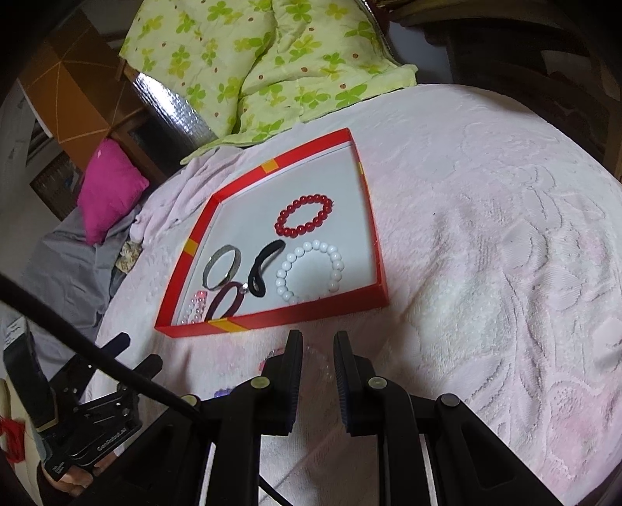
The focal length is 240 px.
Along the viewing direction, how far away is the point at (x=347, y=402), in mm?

69 mm.

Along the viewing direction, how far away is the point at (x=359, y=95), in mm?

461 mm.

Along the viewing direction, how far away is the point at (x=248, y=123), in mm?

693 mm.

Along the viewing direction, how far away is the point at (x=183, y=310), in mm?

277 mm.

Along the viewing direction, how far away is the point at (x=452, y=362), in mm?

121 mm.

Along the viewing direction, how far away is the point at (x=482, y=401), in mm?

98 mm.

